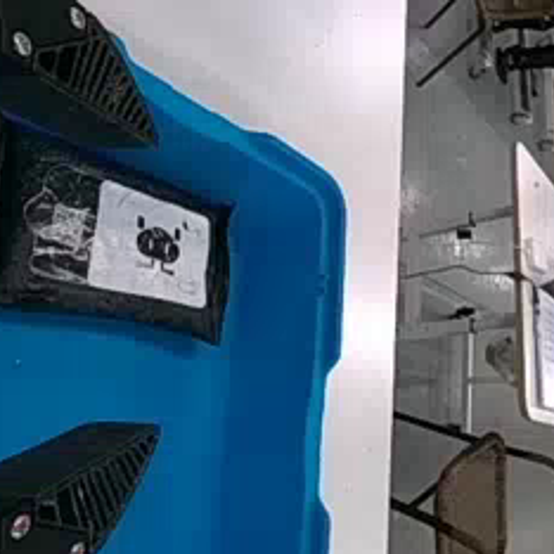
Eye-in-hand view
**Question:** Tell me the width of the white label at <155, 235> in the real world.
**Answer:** Approx. 2.5 inches

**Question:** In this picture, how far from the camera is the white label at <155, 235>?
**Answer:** Approx. 10.7 inches

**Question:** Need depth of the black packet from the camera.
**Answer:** Approx. 9.7 inches

